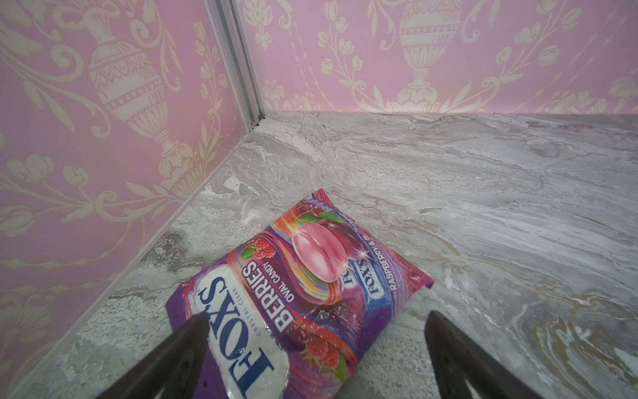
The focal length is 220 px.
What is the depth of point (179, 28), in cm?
31.8
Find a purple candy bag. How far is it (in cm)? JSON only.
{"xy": [310, 270], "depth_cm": 15.5}
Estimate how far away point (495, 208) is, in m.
0.22
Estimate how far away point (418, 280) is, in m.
0.16
